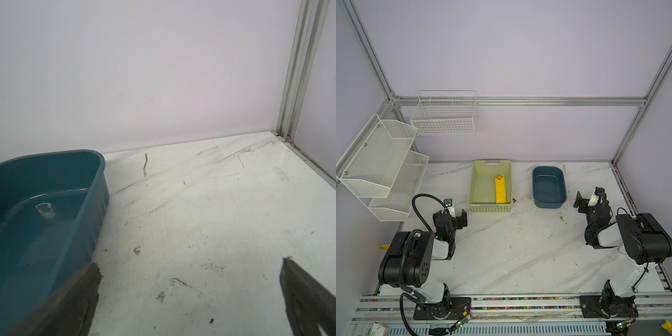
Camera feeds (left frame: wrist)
Q1. Project the fingertip-to-empty dark blue tub at pixel (93, 210) vector onto the approach axis: how long is it? No need to be exact.
A1. 98 mm

Q2. lateral offset of the empty dark blue tub at pixel (93, 210) from the gripper fingers? No need to be exact.
A2. Left 98 mm

